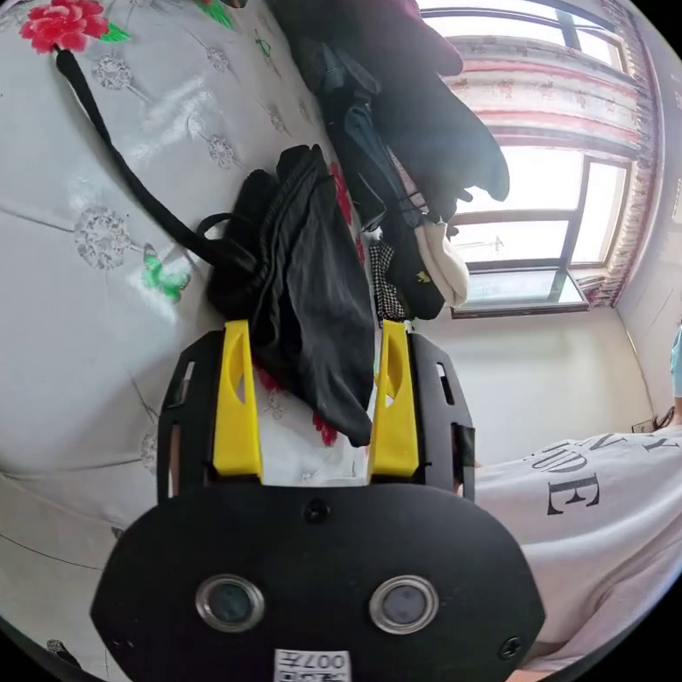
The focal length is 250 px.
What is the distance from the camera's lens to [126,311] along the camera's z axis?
10.5 cm

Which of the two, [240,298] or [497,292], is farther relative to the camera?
[497,292]

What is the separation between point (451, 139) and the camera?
410 millimetres

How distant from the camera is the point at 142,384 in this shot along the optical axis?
0.374ft

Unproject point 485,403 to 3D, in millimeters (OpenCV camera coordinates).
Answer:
(1443, 641, 2211)

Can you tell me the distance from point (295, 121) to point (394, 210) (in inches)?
15.44

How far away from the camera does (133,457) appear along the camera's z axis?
0.335 feet

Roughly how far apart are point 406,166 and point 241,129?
0.447m

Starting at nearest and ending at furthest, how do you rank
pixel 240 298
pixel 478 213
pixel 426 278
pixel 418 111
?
pixel 240 298 < pixel 418 111 < pixel 426 278 < pixel 478 213

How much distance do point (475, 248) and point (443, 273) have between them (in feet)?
7.291

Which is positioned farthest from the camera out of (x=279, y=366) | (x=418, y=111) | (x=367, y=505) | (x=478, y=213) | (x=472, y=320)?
(x=472, y=320)

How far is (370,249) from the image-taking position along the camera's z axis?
30.82 inches

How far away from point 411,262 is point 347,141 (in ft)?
1.364

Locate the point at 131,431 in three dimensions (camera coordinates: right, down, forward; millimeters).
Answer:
(-117, 55, 104)

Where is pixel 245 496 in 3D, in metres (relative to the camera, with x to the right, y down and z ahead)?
(-0.022, 0.038, 0.050)

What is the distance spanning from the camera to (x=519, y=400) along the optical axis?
205.7cm

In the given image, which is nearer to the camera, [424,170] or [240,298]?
[240,298]

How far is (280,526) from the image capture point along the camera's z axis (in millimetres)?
46

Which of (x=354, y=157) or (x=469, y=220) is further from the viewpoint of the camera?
(x=469, y=220)

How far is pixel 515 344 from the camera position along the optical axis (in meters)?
2.275

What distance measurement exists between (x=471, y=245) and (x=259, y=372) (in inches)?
112.93

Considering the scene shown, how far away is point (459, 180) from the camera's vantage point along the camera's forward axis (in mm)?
495

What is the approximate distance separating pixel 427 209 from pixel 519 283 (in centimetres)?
255.7
